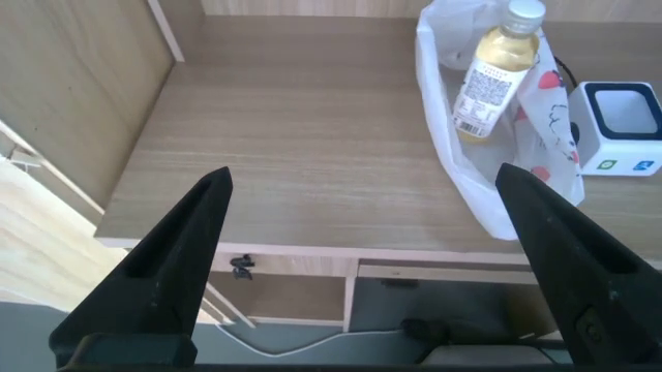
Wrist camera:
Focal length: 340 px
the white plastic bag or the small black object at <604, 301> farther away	the white plastic bag
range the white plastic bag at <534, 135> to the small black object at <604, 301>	439 mm
